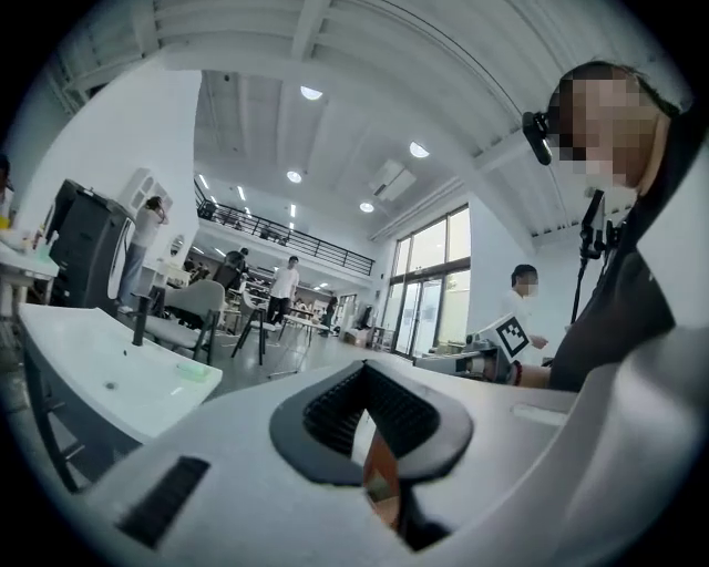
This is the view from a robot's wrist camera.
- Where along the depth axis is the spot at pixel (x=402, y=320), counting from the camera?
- About 199.2 inches from the camera.
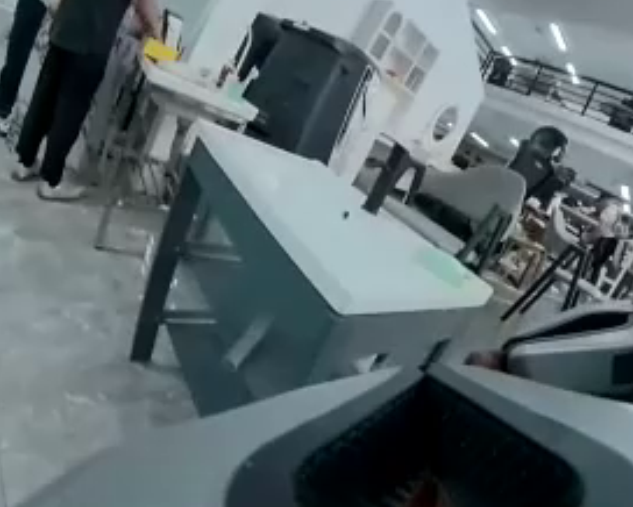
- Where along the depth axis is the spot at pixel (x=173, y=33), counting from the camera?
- About 60.4 inches from the camera.
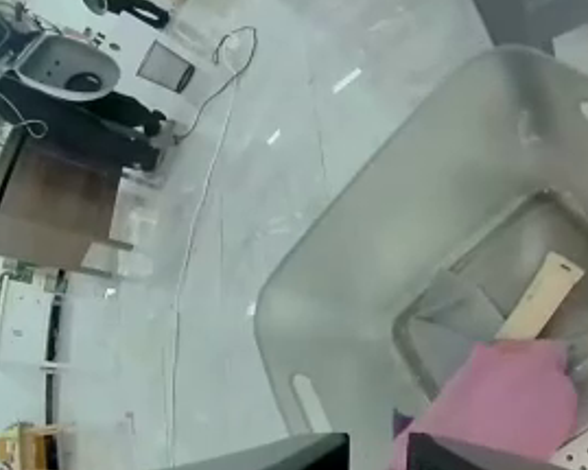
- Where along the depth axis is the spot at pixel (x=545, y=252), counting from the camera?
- About 13.2 inches from the camera.
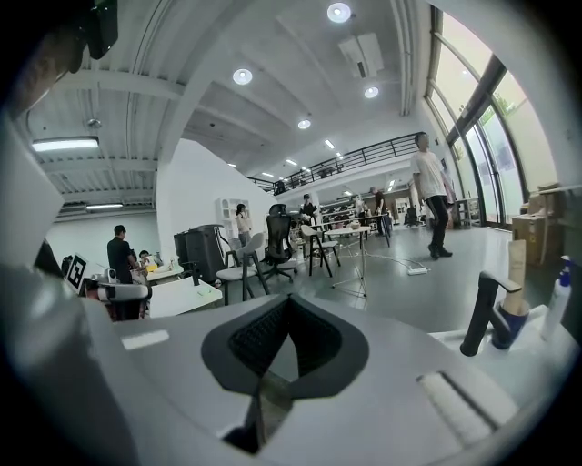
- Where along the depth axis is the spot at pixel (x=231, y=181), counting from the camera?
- About 159.4 inches from the camera.
